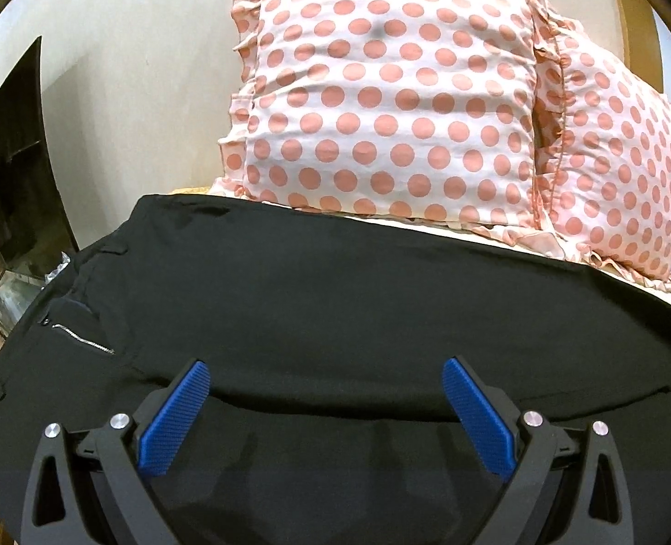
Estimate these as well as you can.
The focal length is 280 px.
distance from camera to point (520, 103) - 26 cm
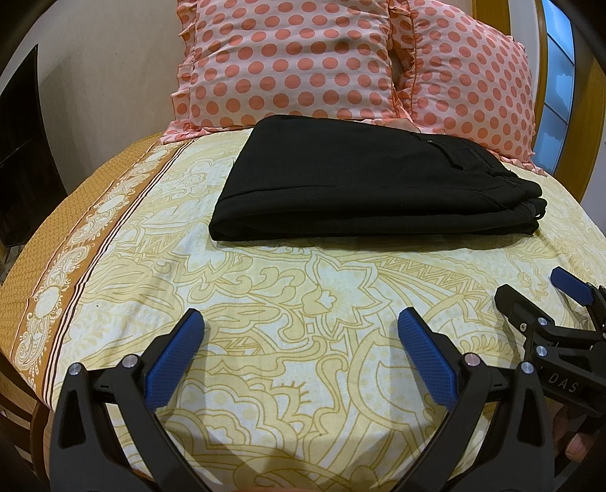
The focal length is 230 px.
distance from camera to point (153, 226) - 17 cm
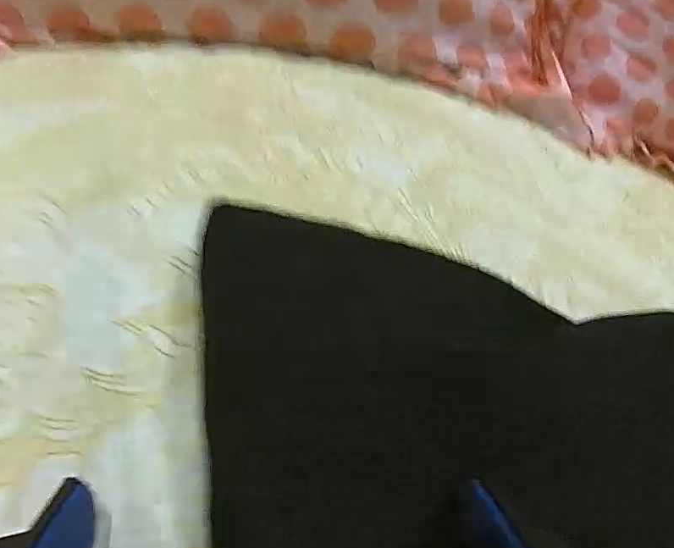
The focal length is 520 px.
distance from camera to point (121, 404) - 13 cm
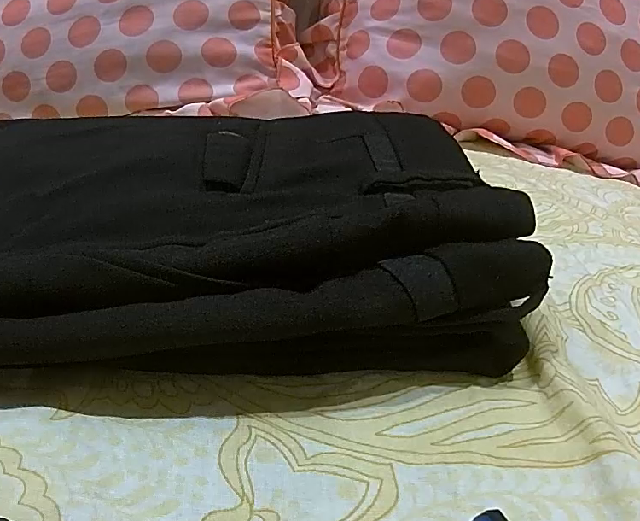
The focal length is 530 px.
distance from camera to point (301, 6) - 50 cm
